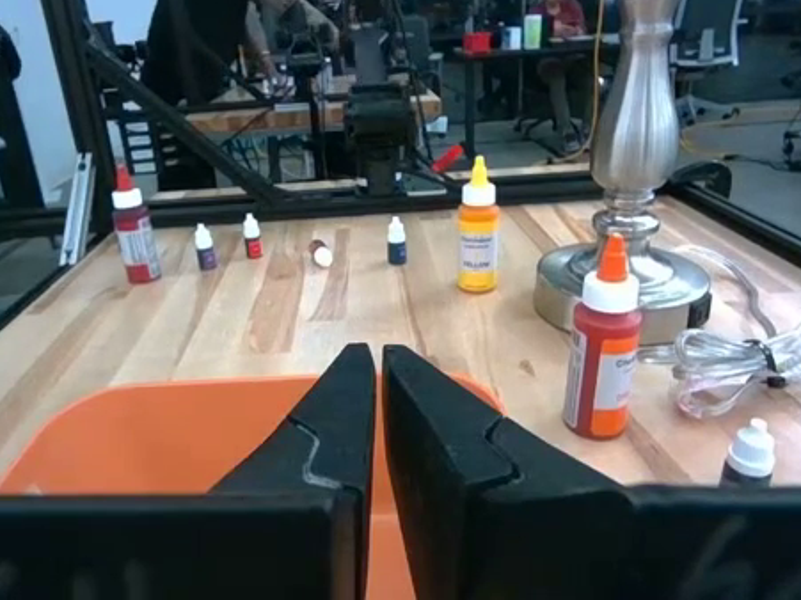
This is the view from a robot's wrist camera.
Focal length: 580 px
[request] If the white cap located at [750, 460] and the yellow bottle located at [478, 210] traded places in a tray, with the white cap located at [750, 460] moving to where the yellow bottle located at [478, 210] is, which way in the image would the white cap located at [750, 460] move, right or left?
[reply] left
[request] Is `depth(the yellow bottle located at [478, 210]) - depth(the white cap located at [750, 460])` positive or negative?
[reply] positive
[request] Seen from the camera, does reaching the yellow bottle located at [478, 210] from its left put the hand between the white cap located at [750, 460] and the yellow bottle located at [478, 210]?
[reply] no
